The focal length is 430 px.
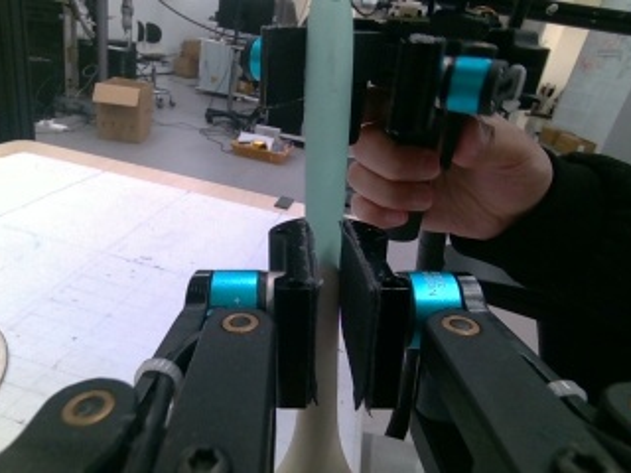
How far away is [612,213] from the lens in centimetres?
26.5

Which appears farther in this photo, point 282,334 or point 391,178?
point 391,178

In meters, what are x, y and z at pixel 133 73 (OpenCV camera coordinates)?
(-1.505, -1.343, 3.408)

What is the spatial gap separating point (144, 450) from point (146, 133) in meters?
3.19

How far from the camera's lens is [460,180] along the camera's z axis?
9.59 inches

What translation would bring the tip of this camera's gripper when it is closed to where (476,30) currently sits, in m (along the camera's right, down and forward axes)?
(0.061, -0.086, 0.055)

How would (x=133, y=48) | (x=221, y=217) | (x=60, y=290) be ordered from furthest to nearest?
(x=133, y=48) > (x=221, y=217) > (x=60, y=290)

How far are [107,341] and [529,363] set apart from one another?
286 millimetres

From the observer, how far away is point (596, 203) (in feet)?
0.86

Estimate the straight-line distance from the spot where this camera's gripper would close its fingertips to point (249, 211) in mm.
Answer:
434

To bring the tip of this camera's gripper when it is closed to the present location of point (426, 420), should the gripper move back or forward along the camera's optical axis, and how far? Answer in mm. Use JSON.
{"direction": "back", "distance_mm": 39}

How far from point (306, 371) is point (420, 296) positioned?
2.5cm

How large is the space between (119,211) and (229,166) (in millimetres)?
2304

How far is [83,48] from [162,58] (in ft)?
3.20

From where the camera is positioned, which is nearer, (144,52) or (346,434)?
(346,434)

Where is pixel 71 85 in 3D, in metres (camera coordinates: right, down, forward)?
(-1.861, -1.154, 3.117)

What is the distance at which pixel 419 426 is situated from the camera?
0.248 ft

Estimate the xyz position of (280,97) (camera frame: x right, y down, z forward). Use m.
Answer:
(-0.012, -0.048, 0.147)

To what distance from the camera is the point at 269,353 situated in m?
0.06

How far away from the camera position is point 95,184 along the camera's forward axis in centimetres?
51.8

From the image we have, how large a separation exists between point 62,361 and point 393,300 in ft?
0.86

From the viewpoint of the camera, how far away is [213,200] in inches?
21.71

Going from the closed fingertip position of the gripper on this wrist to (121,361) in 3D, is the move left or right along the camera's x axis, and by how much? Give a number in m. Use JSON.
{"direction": "left", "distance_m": 0.128}

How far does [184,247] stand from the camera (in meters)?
0.42

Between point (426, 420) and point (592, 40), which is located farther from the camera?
point (592, 40)

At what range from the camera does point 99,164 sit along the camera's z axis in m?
0.59

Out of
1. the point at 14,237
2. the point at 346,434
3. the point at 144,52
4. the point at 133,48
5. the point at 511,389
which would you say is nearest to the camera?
the point at 511,389
